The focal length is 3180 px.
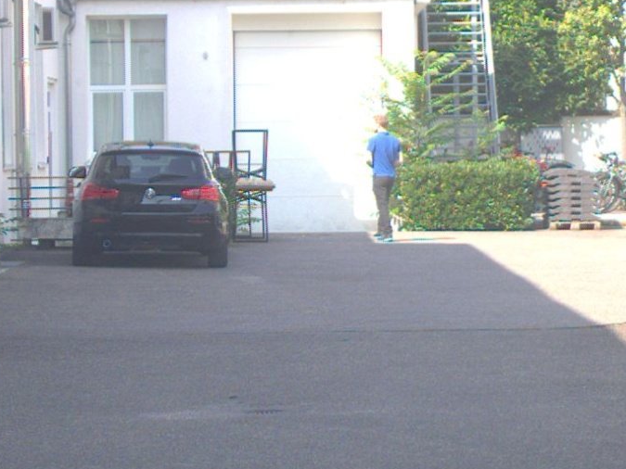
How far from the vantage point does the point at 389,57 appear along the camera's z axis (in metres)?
52.2

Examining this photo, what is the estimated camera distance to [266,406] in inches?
728

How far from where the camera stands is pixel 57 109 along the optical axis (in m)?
42.7

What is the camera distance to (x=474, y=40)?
57.9 metres

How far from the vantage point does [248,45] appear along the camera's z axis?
5153 cm

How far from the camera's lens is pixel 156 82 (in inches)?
2046

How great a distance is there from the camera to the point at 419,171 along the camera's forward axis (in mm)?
44590

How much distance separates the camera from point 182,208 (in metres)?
35.6

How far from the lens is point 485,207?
49526 mm
